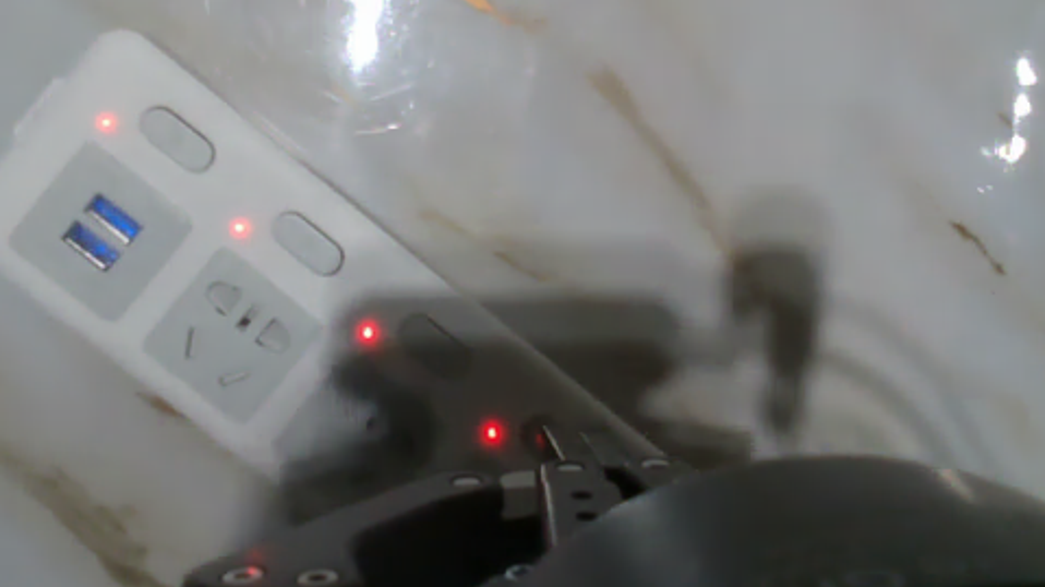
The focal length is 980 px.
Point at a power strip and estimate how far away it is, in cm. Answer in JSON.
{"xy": [175, 236], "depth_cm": 25.1}
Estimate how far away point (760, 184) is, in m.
0.288
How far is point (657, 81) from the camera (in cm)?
28.4
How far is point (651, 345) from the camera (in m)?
0.289
